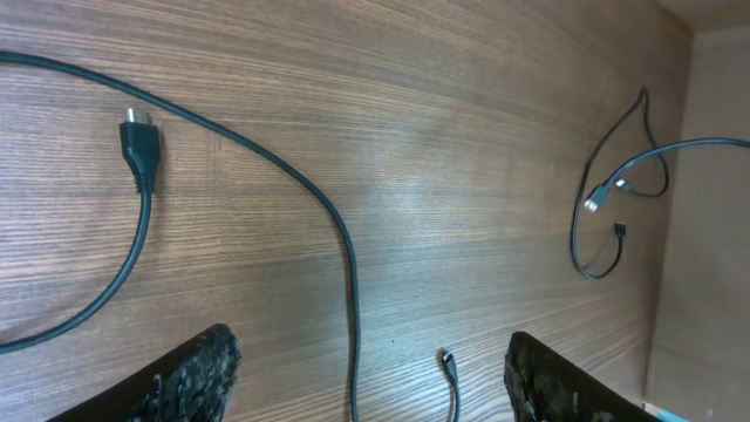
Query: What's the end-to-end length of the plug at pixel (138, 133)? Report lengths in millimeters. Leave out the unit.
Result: 54
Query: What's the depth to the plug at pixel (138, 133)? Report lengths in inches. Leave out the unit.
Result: 8.9
